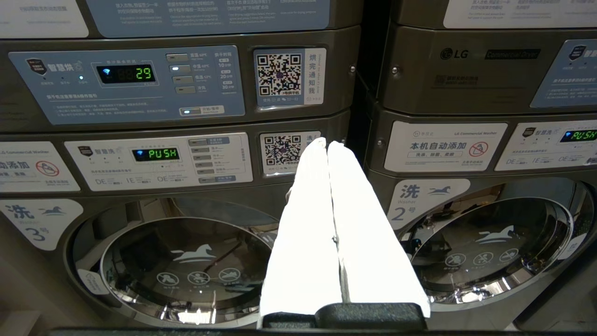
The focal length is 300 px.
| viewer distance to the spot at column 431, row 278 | 85.5 cm |
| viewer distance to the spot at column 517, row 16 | 40.1 cm |
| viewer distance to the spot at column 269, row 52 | 41.2 cm |
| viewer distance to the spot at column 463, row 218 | 69.9 cm |
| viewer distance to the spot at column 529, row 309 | 112.5 cm |
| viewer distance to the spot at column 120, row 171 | 51.0 cm |
